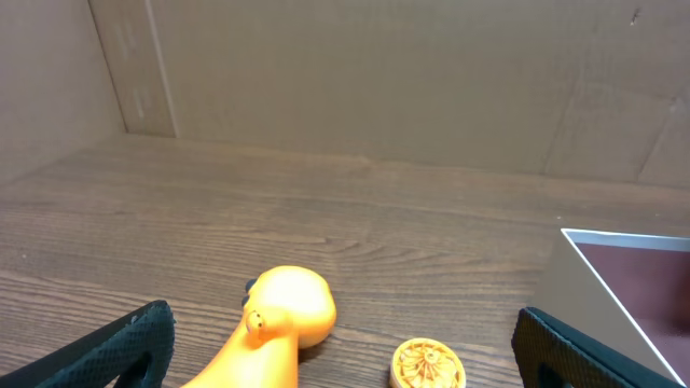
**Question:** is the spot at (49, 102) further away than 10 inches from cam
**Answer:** Yes.

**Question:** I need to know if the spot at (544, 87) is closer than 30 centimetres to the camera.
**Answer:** No.

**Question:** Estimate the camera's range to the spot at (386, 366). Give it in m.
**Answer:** 0.270

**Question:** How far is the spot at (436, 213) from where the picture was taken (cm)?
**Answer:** 46.8

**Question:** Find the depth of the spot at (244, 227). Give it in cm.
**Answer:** 42.1

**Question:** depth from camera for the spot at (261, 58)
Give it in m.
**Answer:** 0.562

